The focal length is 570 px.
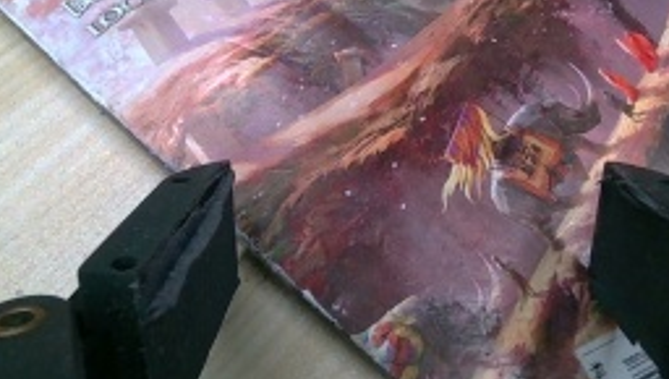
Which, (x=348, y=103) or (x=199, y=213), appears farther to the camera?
(x=348, y=103)

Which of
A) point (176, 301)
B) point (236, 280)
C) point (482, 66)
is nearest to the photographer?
point (176, 301)

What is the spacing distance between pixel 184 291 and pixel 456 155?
2.47 inches

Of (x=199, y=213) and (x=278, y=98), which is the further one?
(x=278, y=98)

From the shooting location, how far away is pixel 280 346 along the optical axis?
0.100 meters

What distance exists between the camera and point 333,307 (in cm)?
9.8

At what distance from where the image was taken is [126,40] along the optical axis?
0.394ft

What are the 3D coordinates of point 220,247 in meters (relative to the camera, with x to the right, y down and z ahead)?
(-0.015, 0.008, 0.079)

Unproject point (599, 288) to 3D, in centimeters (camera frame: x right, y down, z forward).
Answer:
(4.7, 1.8, 9.8)

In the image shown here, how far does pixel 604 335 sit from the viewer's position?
96mm

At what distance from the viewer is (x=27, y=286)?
0.340ft

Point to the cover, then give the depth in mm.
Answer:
(442, 58), 121 mm

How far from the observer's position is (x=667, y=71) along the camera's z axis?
0.121 meters

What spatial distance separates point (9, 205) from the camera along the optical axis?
110 mm

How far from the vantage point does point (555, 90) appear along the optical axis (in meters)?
0.118

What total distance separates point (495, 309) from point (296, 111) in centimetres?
5.3

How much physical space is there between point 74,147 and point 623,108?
0.373 ft

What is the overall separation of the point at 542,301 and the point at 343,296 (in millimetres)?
35
